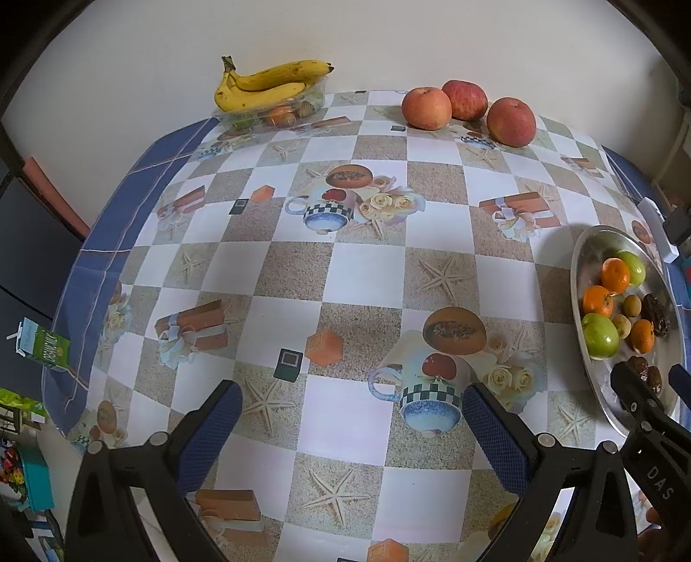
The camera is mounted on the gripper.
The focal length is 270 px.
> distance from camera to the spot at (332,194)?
10.5 in
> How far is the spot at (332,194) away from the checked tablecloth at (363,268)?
3.9 in
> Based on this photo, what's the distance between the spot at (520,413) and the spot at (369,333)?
5.5 in
